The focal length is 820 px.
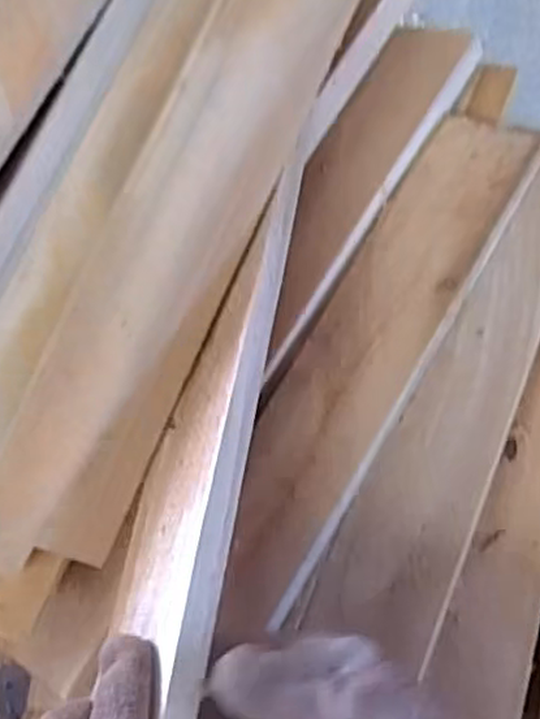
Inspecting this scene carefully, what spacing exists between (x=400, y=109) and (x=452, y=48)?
0.166ft

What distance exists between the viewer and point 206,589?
36.6 centimetres

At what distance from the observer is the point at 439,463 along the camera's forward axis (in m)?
0.48

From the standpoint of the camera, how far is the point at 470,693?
0.44m

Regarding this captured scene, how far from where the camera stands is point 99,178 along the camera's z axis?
464 mm

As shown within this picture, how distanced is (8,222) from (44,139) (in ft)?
0.16

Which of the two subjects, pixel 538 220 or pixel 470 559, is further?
pixel 538 220

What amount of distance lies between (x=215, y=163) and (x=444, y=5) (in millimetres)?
1187

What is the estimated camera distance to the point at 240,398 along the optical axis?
1.360 feet

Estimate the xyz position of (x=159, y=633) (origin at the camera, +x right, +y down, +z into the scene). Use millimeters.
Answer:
(-50, 125, 362)

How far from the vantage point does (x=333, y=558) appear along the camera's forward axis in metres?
0.47

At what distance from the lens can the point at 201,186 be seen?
0.47 m

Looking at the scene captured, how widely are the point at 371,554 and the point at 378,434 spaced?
0.232ft

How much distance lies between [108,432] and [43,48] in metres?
0.20

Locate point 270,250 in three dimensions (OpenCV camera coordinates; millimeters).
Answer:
(1, -58, 464)

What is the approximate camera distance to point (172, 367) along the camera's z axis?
45.3cm

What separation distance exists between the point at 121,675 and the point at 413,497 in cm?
20.8

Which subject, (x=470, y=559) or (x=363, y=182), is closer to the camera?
(x=470, y=559)

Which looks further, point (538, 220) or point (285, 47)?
point (538, 220)

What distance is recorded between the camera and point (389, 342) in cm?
50.8

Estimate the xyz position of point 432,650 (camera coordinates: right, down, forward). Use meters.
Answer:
(0.089, 0.160, 0.433)
